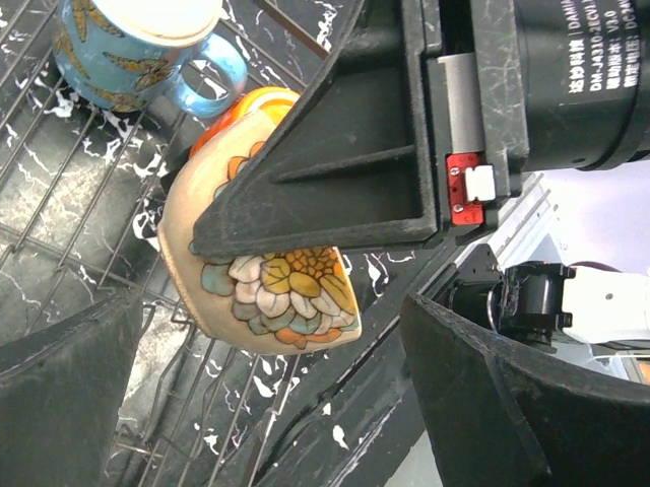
The distance separating the dish rack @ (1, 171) from the fingertips is 26.5 cm.
The gap between the jaw tips and the blue mug is about 18.0 cm.
The axial distance from the jaws to the orange cup is 19.4 cm.
